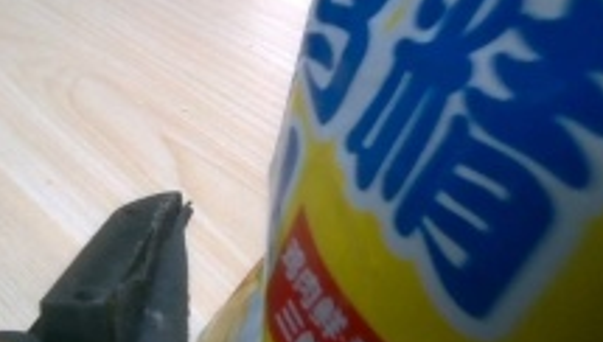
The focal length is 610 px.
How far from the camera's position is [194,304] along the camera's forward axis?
0.691 ft

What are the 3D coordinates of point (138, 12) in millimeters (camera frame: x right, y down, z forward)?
(-107, -104, 402)

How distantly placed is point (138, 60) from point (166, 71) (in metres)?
0.02

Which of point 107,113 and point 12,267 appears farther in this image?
point 107,113

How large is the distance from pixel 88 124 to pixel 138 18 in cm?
13.0

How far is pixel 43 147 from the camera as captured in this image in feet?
0.89

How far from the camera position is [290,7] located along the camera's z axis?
0.45 m

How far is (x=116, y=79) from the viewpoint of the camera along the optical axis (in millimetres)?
330

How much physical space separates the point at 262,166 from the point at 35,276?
0.11 meters

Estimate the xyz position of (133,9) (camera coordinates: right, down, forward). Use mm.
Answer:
(-111, -106, 406)

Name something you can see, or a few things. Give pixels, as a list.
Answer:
- pouch (570, 206)

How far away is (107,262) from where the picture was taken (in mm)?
86

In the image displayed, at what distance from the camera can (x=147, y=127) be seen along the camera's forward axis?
0.972ft

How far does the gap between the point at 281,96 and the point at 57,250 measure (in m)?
0.16

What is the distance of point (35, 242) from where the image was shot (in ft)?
0.73

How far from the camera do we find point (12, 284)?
20.6 centimetres
